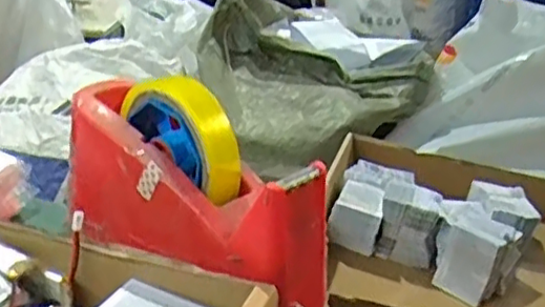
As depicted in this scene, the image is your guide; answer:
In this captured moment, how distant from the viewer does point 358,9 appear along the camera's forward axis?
2680 millimetres

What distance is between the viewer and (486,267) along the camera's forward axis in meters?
0.69

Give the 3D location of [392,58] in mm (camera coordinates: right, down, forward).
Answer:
(256, -203, 1467)

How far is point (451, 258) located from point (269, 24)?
945 millimetres

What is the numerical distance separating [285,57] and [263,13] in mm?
192

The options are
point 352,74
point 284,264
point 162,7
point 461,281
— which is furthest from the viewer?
point 162,7

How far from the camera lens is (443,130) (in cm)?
137.3

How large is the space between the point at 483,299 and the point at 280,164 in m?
0.63

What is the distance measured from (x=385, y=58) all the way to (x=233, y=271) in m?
1.16

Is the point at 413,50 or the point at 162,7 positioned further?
the point at 162,7

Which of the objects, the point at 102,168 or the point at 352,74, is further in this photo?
the point at 352,74

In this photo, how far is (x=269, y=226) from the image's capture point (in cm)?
36.2

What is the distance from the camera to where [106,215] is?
0.44 meters

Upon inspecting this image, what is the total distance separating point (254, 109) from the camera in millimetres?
1295

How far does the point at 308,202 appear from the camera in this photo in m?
0.37

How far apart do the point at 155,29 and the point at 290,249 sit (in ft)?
4.29

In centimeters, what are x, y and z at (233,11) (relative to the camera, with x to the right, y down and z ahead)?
(-7.6, -27.9, 135.0)

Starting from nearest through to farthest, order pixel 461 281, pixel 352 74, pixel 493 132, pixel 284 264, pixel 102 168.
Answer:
pixel 284 264
pixel 102 168
pixel 461 281
pixel 493 132
pixel 352 74

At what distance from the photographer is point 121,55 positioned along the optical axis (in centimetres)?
128.4

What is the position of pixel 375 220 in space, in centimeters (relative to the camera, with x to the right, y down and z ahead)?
(11.2, 7.3, 74.2)

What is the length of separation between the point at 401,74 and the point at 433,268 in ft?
2.07

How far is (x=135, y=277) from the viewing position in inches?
15.03
